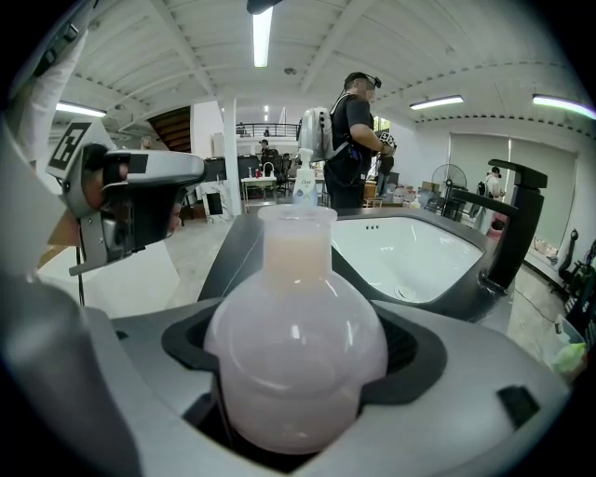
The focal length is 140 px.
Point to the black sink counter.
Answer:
(232, 252)

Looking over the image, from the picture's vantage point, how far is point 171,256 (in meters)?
1.453

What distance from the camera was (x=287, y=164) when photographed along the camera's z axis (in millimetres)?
3599

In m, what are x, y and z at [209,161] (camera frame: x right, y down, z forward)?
(-1.993, -1.613, 2.623)

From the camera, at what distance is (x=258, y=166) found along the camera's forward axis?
117.14 inches

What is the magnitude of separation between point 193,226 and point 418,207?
11.534 feet

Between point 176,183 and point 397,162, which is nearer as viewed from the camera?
point 176,183

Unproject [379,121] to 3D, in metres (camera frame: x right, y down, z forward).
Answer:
(3.254, -4.514, 4.275)

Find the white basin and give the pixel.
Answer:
(411, 254)

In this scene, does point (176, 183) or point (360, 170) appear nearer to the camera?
point (176, 183)

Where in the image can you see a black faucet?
(511, 224)

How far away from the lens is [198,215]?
9.150ft

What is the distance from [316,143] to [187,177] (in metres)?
0.989

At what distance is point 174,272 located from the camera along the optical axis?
40.66 inches

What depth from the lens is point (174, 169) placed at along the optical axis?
0.098 meters

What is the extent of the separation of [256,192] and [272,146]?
218.89 inches

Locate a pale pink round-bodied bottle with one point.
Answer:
(295,335)

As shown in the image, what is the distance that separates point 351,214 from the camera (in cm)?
43.7

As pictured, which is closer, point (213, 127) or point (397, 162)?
point (213, 127)

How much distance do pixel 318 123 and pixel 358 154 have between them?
0.355m

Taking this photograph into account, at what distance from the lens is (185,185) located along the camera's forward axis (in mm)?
126

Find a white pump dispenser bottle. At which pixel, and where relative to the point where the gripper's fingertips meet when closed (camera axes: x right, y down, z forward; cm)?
[304, 177], offset (2.1, -19.8, 23.8)
